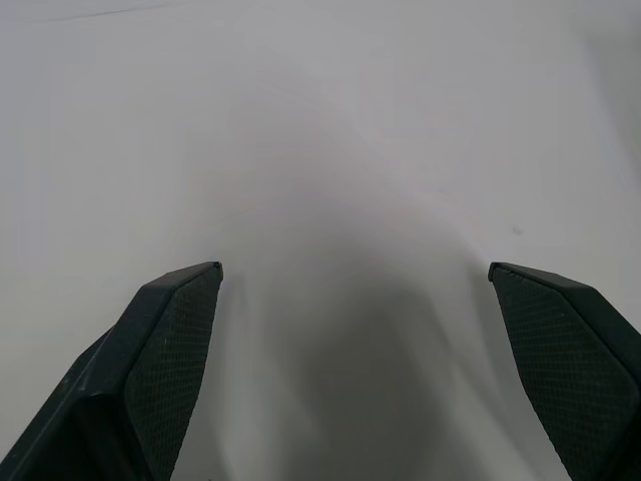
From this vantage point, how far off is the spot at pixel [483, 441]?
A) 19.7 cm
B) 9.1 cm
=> B
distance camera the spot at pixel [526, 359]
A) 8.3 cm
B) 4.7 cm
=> A
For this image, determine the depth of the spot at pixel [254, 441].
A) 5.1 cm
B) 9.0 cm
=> B
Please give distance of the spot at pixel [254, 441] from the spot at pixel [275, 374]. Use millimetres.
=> 16 mm
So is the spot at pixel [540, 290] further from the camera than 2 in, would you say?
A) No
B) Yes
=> B
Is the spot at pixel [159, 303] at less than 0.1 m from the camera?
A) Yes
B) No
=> A
